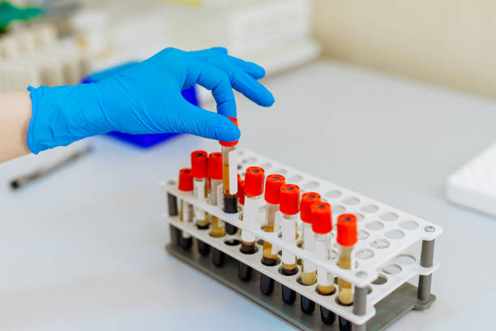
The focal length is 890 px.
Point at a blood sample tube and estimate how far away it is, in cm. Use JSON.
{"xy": [323, 254], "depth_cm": 68.0}
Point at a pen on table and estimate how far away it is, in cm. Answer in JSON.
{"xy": [47, 169], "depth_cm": 96.2}
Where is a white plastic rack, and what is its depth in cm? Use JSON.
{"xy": [369, 249], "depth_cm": 69.3}
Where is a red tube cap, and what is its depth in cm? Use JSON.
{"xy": [321, 217], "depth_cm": 67.1}
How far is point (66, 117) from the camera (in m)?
0.734
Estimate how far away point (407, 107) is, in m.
1.098
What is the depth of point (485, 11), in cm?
111.2
